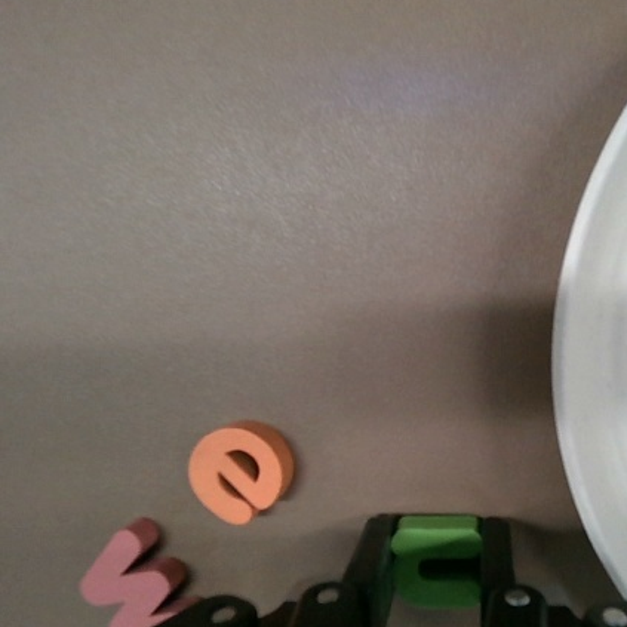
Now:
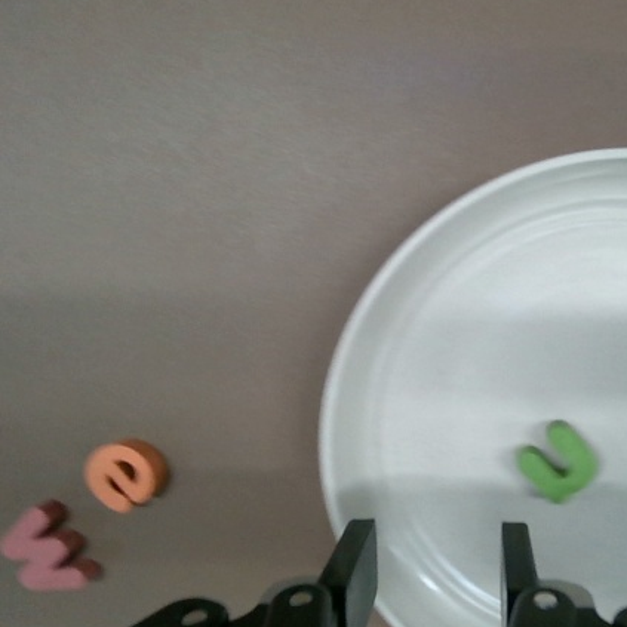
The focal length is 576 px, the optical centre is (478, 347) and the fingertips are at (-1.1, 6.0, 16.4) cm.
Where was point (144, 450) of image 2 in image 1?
[267, 434]
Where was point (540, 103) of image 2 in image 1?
out of view
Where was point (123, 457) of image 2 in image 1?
[240, 444]
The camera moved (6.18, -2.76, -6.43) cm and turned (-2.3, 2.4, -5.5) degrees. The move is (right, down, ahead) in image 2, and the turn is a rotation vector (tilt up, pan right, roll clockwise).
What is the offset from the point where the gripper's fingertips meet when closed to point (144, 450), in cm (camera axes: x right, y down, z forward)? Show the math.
Match in image 1: (267, 434)
Lens distortion: small
Corrected for the turn = (267, 434) rotated by (2.3, -2.4, 5.5) degrees = (234, 390)
Disparity in x = 234 − 144 = 90 px
Pixels from centre = 234 − 478 = -244 px
Depth = (focal length × move right − pixels from centre × move ahead) / disparity = (576 × 6.18 − (-244) × (-6.43)) / 90 = (3559.68 − 1568.92) / 90 = 1990.76 / 90 = 22.1 cm
Right of the camera ≈ -13.0 cm
Down from the camera ≈ 4.0 cm
Offset = (right, down, depth) − fingertips = (-13.0, 4.0, 22.1) − (-1.1, 6.0, 16.4) = (-11.9, -2.0, 5.7) cm
Is that point where the fingertips would close? no
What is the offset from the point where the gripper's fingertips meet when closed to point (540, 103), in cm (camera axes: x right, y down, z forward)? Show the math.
Match in image 1: out of view, so can't triangulate
Estimated depth ≈ 19.6 cm
Right of the camera = (x − centre x) × depth / focal length = (540 − 478) × 19.6 / 576 = 2.1 cm
Down from the camera = (y − centre y) × depth / focal length = (103 − 347) × 19.6 / 576 = -8.3 cm
Offset = (right, down, depth) − fingertips = (2.1, -8.3, 19.6) − (-1.1, 6.0, 16.4) = (3.2, -14.3, 3.2) cm
Is that point where the fingertips would close? no
